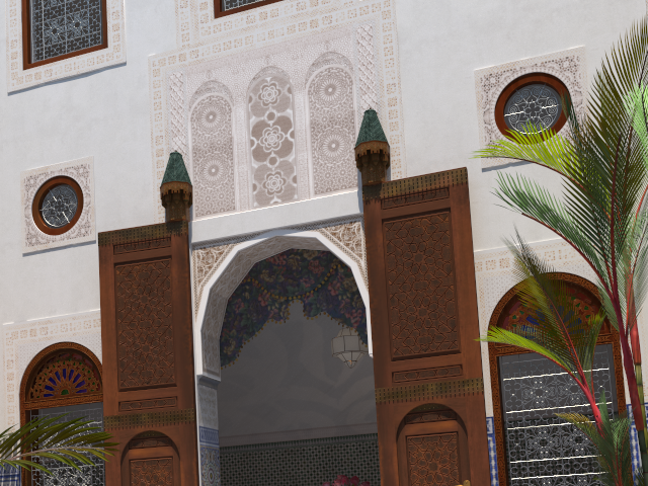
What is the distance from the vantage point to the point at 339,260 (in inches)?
212

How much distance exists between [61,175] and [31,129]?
0.42m

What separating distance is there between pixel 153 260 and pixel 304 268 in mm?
904

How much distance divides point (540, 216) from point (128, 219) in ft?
9.22

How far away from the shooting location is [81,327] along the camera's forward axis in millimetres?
5489

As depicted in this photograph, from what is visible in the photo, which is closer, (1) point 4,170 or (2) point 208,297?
(2) point 208,297

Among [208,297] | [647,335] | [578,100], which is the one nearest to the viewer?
[647,335]

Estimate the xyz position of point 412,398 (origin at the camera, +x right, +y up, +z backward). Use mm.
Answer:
(473, -811, -4665)

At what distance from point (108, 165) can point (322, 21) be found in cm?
156

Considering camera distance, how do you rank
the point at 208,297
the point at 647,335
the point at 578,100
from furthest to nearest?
1. the point at 208,297
2. the point at 578,100
3. the point at 647,335

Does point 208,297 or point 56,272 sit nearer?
point 208,297

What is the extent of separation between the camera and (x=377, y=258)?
16.2 ft

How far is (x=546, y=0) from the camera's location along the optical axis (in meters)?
5.14

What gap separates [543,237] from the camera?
478cm

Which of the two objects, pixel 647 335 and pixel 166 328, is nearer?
pixel 647 335

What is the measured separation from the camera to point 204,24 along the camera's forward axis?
5.79 m

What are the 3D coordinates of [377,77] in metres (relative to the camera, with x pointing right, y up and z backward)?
(0.29, 0.90, -5.32)

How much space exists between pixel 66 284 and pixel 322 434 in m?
2.62

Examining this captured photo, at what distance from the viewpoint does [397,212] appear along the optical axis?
499cm

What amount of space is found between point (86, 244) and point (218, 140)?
1.05 m

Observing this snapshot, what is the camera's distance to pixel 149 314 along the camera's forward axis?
528 cm

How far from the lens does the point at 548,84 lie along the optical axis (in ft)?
16.5

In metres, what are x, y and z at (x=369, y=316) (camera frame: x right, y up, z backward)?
(0.25, -0.40, -4.93)
